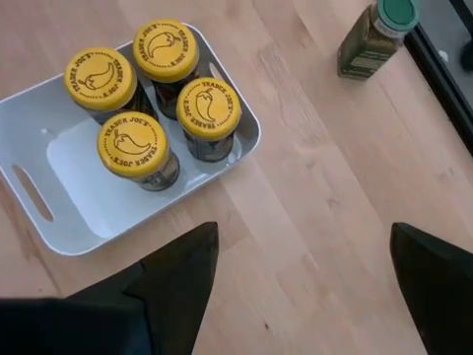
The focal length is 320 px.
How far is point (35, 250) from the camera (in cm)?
30.9
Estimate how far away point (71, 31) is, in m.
0.345
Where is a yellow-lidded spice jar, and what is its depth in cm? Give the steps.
Position in the image: (138, 157)
Edge pixels: (107, 168), (166, 138)
Apparent size = √((166 − 107)² + (168 − 138)²) = 66 px
Actual size ≈ 4.6 cm
Distance from the camera = focal length × actual size ÷ apparent size = 320 × 4.6 ÷ 66 = 22.3 cm
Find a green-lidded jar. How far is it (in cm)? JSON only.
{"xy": [389, 18], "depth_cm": 29.7}
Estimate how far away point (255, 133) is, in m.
0.287
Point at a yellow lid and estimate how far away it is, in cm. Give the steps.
Position in the image: (101, 79)
Edge pixels: (75, 55), (124, 104)
Apparent size = √((124 − 75)² + (104 − 55)²) = 69 px
Actual size ≈ 5.0 cm
Distance from the camera = focal length × actual size ÷ apparent size = 320 × 5.0 ÷ 69 = 23.2 cm
